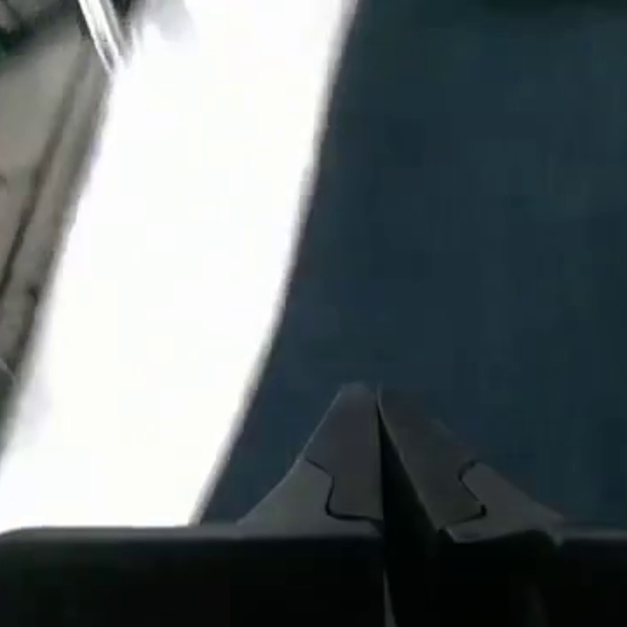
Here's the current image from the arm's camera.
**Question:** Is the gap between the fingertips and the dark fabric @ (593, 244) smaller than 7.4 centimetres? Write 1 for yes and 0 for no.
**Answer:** 0

